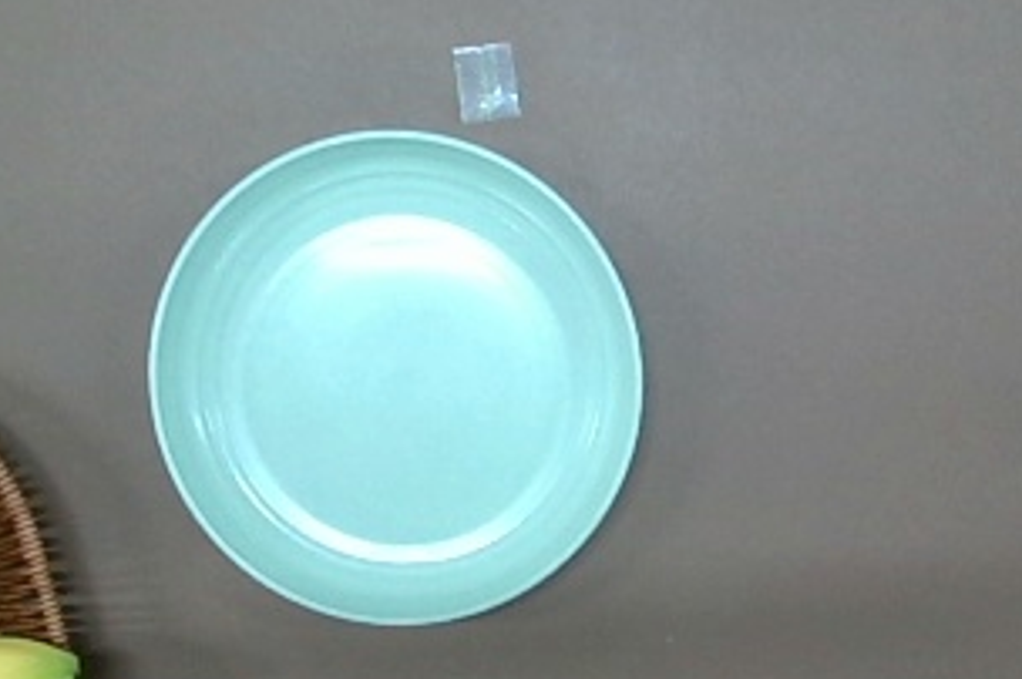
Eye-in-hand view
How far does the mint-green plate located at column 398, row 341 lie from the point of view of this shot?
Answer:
53.8 cm
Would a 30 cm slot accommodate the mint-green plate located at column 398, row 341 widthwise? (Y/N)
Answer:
Y
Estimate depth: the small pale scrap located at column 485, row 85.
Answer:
52.8 cm
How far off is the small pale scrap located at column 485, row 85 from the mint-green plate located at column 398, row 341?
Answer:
10.9 cm
